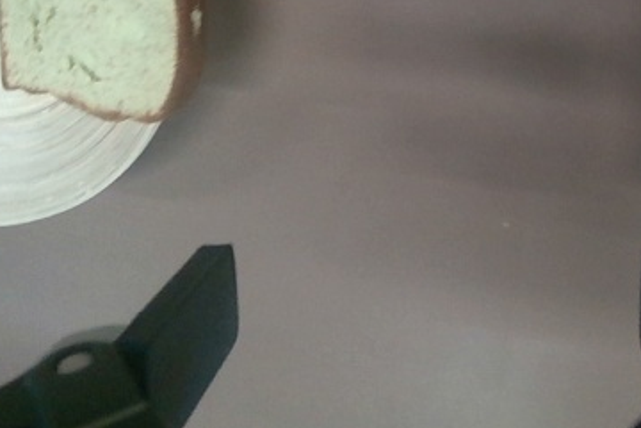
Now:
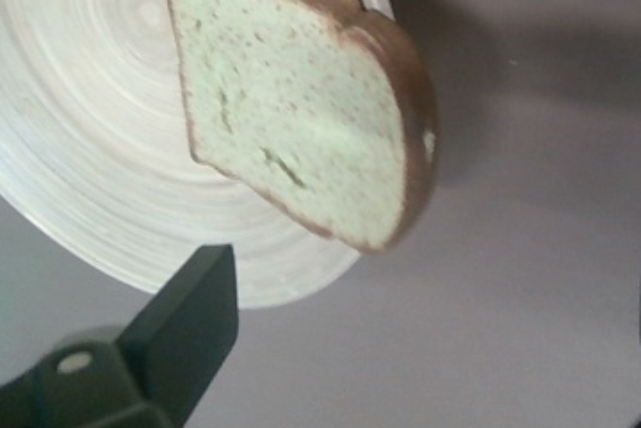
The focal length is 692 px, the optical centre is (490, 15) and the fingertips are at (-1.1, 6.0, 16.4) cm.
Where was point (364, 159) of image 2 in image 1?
[147, 37]
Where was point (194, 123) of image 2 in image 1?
[8, 53]
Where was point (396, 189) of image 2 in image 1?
[170, 55]
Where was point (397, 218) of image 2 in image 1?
[172, 79]
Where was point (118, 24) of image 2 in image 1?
out of view
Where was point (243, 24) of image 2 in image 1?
out of view
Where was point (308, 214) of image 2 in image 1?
[103, 103]
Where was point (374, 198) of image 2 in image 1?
[154, 70]
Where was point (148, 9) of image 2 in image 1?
out of view
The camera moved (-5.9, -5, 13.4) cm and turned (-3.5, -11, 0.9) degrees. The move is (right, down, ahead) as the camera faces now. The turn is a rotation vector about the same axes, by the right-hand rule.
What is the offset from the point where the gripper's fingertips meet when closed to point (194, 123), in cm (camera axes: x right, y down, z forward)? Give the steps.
Match in image 1: (8, 53)
Lens distortion: small
Corrected for the turn = (8, 53) rotated by (3.5, 11, -0.9) degrees = (185, 15)
Shift in y = 15 − 123 = -108 px
Pixels from centre = 15 − 15 = 0 px
Depth = (focal length × move down − pixels from centre × move ahead) / shift = (692 × (-5) − 0 × 13.4) / (-108) = (-3460 − 0) / (-108) = -3460 / (-108) = 32.0 cm
Right of the camera ≈ -13.8 cm
Down from the camera ≈ 5.1 cm
Offset = (right, down, depth) − fingertips = (-13.8, 5.1, 32.0) − (-1.1, 6.0, 16.4) = (-12.7, -0.9, 15.6) cm
Between the fingers? no
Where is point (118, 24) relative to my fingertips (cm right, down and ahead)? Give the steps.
Match in image 1: out of view, so can't triangulate
Estimated depth ≈ 34.7 cm
Right of the camera ≈ -18.9 cm
Down from the camera ≈ 0.4 cm
Offset = (right, down, depth) − fingertips = (-18.9, 0.4, 34.7) − (-1.1, 6.0, 16.4) = (-17.8, -5.6, 18.3) cm
Between the fingers? no
